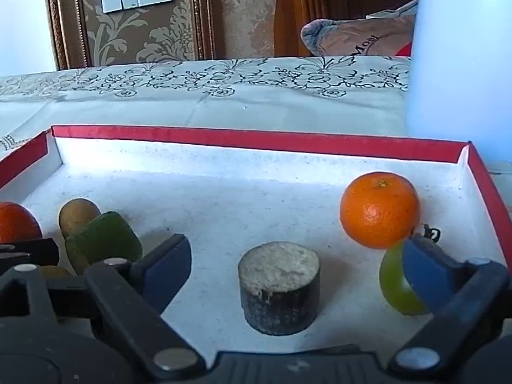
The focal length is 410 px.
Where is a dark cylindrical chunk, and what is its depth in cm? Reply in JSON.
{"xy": [280, 278], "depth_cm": 15.4}
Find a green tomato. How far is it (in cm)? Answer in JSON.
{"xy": [399, 295], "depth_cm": 16.4}
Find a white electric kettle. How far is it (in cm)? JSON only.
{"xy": [501, 66], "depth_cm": 26.8}
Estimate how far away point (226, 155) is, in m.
0.275
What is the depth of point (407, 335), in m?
0.161
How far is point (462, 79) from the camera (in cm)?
28.6
